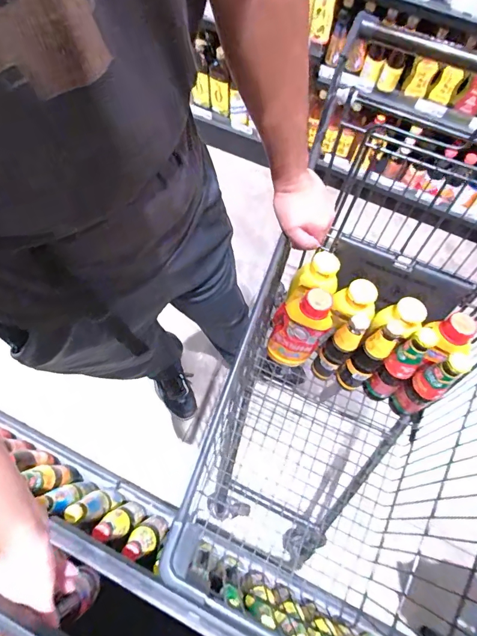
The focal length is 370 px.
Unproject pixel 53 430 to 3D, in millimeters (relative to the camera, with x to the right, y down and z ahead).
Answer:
(-557, 337, 1115)

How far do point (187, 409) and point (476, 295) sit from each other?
857mm

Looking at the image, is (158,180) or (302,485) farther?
(302,485)

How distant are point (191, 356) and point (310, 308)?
0.68 meters

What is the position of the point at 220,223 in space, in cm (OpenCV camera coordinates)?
(-3.1, -15.8, 62.4)

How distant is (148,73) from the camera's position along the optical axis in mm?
269

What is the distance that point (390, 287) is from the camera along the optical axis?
745mm

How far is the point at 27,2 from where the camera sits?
0.598 feet

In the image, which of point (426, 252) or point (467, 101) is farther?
point (467, 101)

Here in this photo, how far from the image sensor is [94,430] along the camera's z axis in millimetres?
1164

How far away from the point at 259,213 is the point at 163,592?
1237mm

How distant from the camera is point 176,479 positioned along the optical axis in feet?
3.74

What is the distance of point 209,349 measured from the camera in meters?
1.31

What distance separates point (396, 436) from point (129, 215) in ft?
2.37

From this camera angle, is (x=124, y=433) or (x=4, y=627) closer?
(x=4, y=627)

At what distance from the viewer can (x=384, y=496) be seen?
72.5 centimetres

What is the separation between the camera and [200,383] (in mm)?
1241

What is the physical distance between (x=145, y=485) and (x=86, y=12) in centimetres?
115.8

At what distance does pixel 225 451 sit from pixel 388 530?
13.05 inches

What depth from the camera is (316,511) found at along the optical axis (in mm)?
723

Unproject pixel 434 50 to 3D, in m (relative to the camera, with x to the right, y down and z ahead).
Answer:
(0.290, -0.397, 0.550)

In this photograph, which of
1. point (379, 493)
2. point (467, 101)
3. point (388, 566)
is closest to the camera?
point (388, 566)

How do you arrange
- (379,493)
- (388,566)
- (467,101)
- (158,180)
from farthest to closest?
1. (467,101)
2. (379,493)
3. (388,566)
4. (158,180)
